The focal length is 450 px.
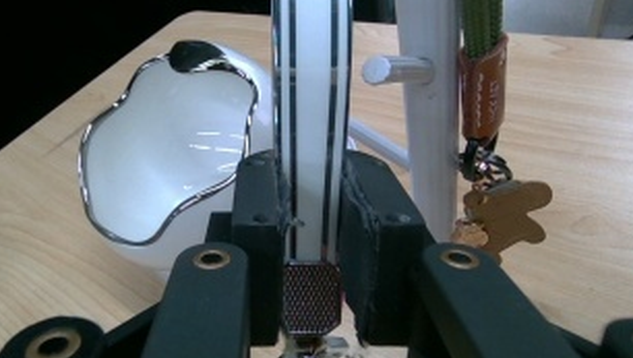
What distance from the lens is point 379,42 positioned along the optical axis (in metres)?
0.430

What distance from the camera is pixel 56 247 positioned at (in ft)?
1.065

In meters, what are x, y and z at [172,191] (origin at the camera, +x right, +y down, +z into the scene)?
(-0.099, 0.008, 0.300)

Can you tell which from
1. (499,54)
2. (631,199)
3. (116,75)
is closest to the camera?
(499,54)

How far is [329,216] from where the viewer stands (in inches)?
3.78

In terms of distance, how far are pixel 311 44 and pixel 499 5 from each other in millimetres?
84

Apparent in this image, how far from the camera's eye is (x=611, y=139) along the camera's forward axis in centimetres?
29.3

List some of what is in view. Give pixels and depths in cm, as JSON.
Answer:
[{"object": "charm", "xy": [507, 210], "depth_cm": 20.0}, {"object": "pole", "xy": [423, 42], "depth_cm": 14.6}]

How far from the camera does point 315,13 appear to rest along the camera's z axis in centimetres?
8.1

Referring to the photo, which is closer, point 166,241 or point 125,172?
point 166,241

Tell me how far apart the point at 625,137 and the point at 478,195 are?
15.8 centimetres

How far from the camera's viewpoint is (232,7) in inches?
55.14

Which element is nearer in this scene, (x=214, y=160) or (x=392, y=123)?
(x=214, y=160)

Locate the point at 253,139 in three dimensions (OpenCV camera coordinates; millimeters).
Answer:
(-30, -19, 211)

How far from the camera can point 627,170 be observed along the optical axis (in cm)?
27.5

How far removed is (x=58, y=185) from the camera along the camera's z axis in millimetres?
379

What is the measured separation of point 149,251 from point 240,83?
11.8cm

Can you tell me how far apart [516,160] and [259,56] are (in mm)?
274
